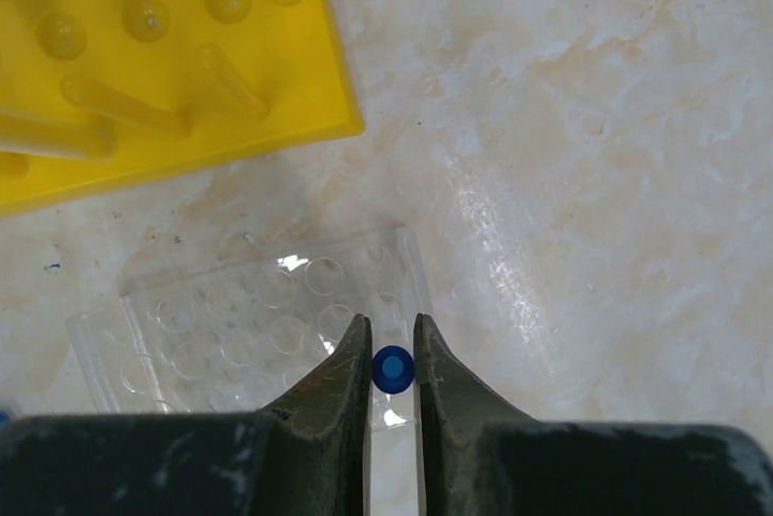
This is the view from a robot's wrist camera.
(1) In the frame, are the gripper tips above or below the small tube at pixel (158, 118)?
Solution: below
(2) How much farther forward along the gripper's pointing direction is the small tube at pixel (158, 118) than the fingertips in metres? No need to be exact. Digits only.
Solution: 0.07
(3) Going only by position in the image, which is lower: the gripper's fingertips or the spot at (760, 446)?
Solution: the spot at (760, 446)
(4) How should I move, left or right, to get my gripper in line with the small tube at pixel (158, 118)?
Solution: left
